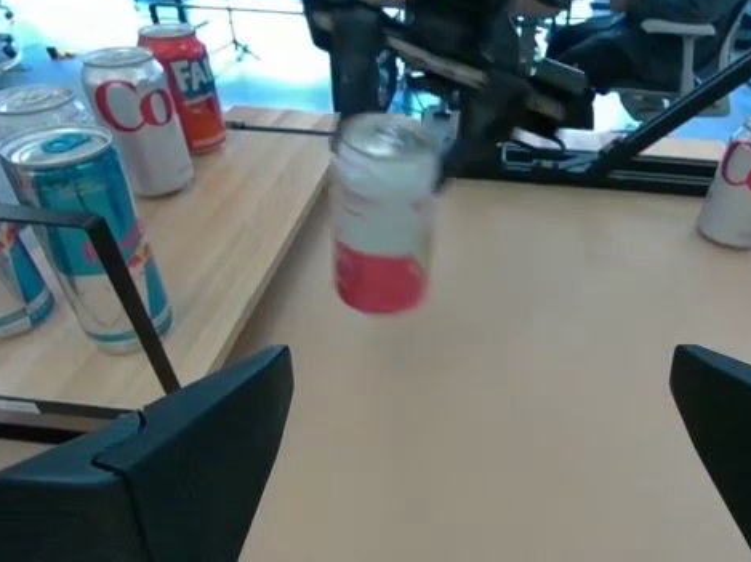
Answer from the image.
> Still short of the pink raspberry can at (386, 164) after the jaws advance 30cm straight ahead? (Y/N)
N
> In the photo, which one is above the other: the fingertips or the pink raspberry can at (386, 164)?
the pink raspberry can at (386, 164)
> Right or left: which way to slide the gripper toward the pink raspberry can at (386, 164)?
left
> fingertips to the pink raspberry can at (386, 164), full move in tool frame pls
left 3.5cm, up 2.1cm, forward 16.0cm
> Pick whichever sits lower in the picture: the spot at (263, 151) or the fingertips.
the fingertips
